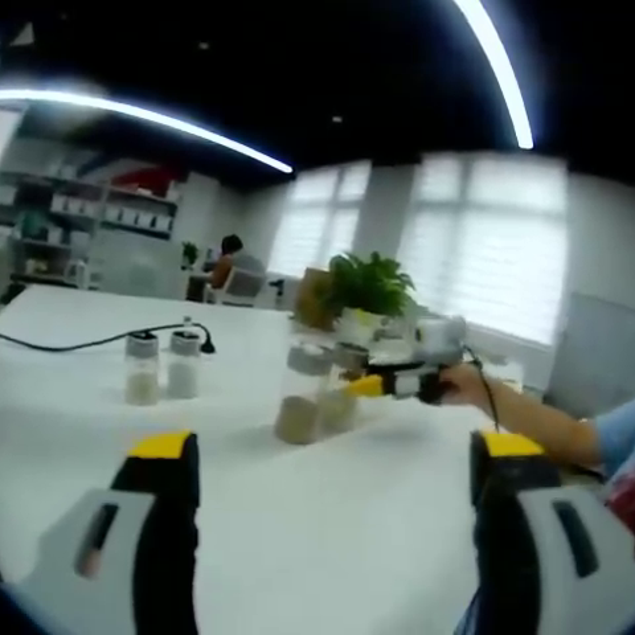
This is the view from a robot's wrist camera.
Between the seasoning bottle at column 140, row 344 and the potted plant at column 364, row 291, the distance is 865 mm.
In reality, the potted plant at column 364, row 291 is 343 mm wide.
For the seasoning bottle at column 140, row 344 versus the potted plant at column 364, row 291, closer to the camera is the seasoning bottle.
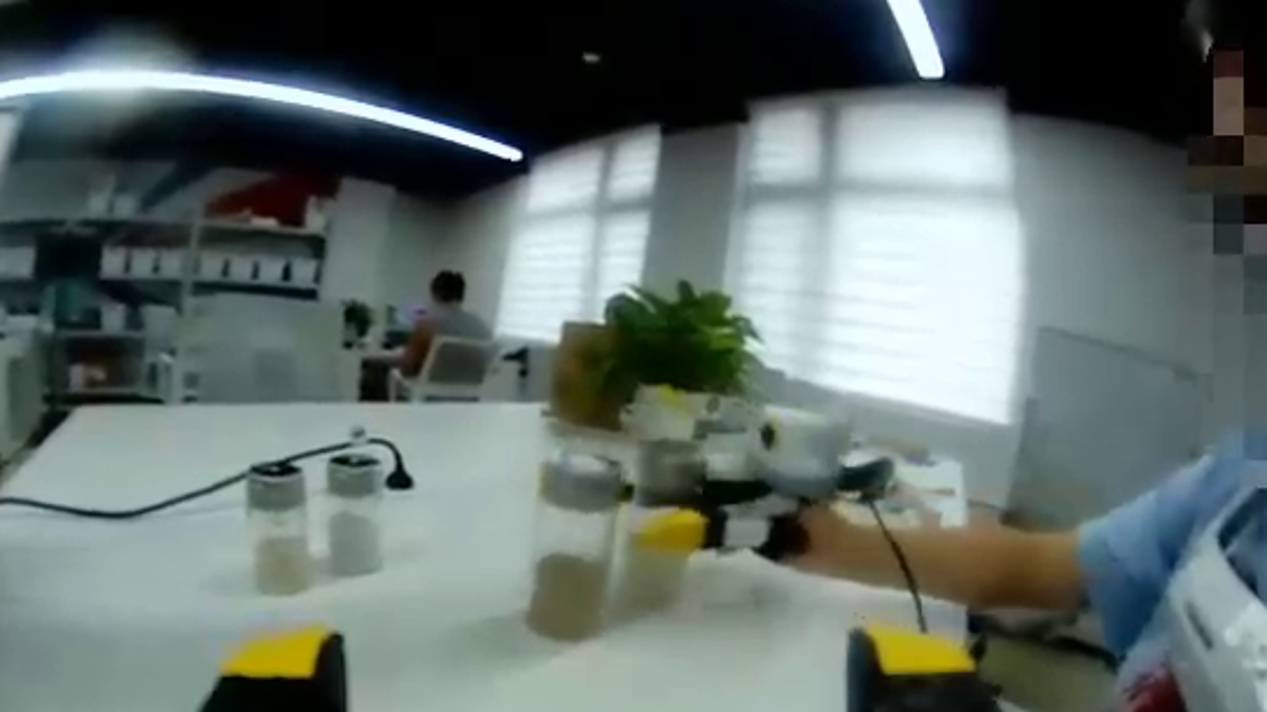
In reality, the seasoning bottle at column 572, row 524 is 51 mm wide.
